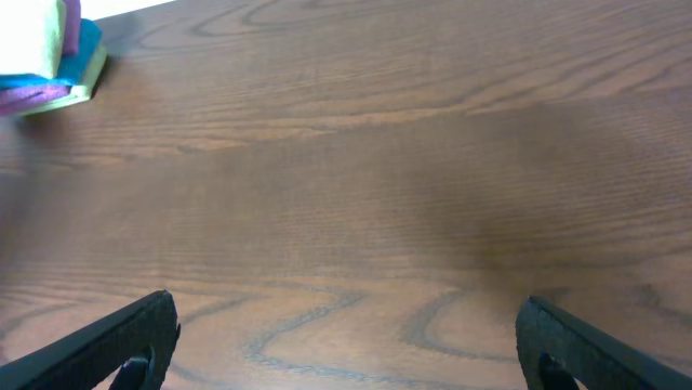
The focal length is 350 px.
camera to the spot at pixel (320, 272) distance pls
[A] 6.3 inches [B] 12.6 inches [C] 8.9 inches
B
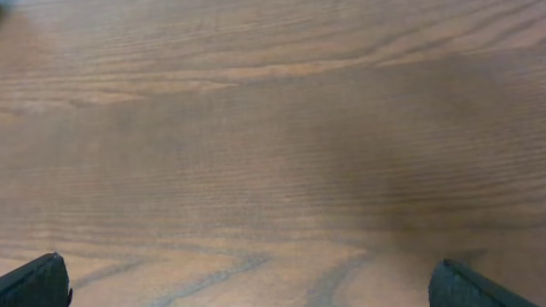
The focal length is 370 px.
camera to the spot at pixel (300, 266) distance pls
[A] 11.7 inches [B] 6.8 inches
A
